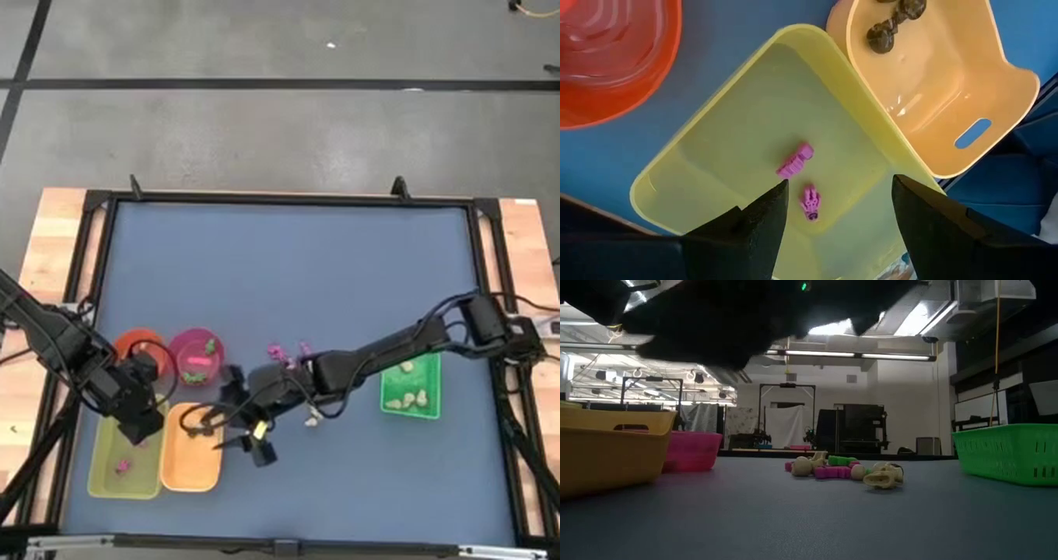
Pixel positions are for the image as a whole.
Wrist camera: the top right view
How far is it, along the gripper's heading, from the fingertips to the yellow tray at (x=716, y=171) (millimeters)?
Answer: 80 mm.
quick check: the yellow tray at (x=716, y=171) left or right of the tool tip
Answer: Left.
